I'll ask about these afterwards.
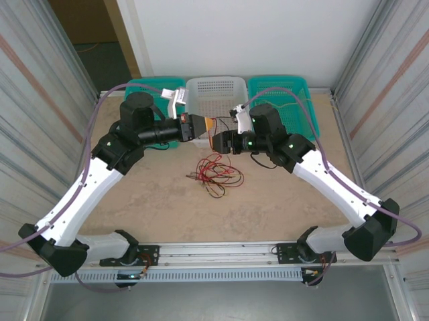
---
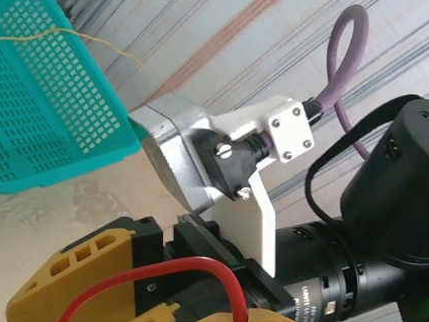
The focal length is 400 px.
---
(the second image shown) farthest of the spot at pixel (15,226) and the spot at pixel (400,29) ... The spot at pixel (400,29)
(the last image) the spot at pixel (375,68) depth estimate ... 64.3 cm
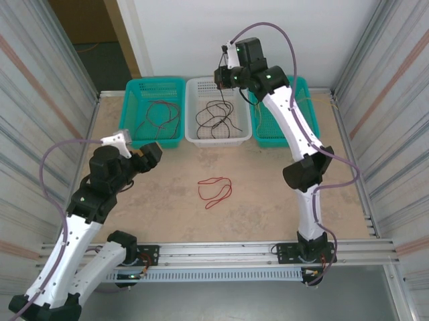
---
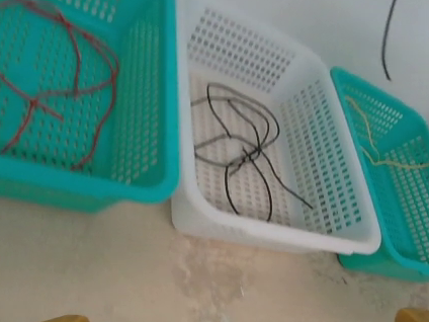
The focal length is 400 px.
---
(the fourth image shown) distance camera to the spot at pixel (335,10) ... 68.8 cm
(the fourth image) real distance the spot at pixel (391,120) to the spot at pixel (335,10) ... 23.5 cm
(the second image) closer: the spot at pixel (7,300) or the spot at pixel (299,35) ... The spot at pixel (7,300)
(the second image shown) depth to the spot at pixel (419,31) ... 60.4 cm
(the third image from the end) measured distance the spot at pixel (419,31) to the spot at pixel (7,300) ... 67.6 cm
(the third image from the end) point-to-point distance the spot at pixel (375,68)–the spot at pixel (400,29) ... 6.7 cm
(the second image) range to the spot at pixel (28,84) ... 63.6 cm
